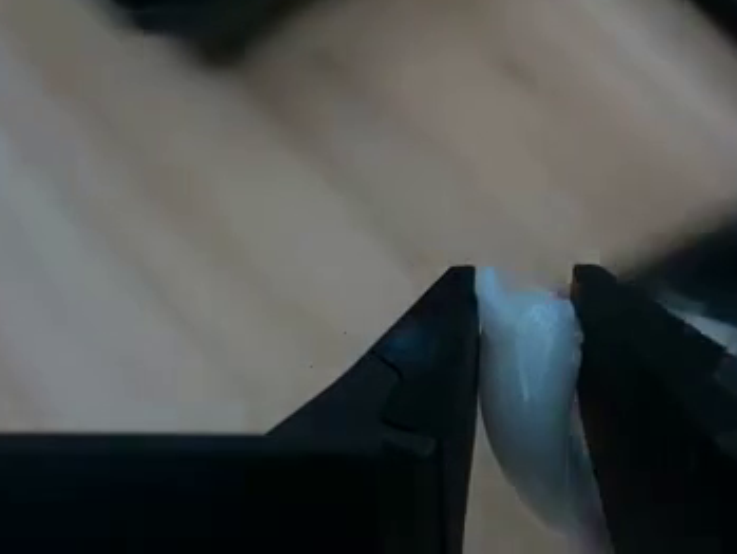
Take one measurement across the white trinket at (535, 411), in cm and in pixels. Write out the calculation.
Actual size: about 1.3 cm
Edges: (483, 419), (575, 406)
Apparent size = sqrt((575 - 483)^2 + (419 - 406)^2) = 93 px
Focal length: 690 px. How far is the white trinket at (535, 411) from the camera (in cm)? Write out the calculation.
Distance from the camera = focal length * actual size / apparent size = 690 * 1.3 / 93 = 9.6 cm
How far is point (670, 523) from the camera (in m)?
0.069
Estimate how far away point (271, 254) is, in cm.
18.9
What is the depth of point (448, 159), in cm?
20.5
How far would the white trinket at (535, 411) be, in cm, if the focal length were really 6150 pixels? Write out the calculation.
Distance from the camera = focal length * actual size / apparent size = 6150 * 1.3 / 93 = 86.0 cm
